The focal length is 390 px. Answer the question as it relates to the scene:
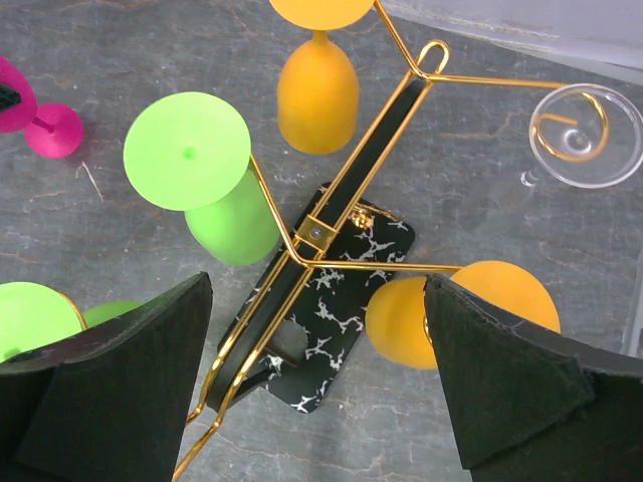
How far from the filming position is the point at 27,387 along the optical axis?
56mm

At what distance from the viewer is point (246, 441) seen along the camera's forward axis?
46.9 centimetres

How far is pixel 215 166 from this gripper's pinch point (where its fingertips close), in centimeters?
11.8

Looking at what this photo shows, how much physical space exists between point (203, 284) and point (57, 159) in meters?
0.546

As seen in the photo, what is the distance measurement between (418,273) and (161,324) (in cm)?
43.5

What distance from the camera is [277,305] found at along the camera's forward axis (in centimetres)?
22.7

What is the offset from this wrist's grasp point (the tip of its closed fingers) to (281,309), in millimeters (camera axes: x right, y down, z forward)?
(-21, 22, 78)

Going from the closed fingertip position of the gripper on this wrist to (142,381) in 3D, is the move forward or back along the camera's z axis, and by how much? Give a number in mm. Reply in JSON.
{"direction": "back", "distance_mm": 58}

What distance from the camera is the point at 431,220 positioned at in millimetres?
519

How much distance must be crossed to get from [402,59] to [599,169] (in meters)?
0.399

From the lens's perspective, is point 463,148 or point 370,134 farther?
point 463,148

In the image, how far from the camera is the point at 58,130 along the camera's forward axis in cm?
49.1

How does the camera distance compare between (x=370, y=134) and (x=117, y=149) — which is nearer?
(x=370, y=134)

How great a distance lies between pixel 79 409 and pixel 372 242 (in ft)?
1.449

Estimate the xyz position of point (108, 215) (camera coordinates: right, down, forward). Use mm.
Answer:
(-292, -37, 533)

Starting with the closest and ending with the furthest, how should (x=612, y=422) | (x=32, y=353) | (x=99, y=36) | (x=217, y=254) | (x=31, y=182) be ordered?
(x=612, y=422) < (x=32, y=353) < (x=217, y=254) < (x=31, y=182) < (x=99, y=36)

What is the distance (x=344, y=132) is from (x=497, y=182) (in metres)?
0.261

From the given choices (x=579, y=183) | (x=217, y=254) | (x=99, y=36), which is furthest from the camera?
(x=99, y=36)

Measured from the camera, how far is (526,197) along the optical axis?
1.716ft

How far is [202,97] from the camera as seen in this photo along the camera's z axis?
0.239 metres

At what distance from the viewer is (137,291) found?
0.511 meters

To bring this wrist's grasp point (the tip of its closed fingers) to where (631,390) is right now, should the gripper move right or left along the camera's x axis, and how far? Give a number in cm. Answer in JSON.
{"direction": "right", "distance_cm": 4.3}

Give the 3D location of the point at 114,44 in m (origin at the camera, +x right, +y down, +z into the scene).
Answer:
(-0.315, -0.300, 0.590)

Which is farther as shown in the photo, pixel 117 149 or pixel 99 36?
pixel 99 36

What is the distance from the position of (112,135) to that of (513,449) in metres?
0.618

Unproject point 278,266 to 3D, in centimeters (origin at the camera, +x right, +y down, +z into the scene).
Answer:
(-2.5, 1.4, 23.0)

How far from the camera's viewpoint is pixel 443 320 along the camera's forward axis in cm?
12.8
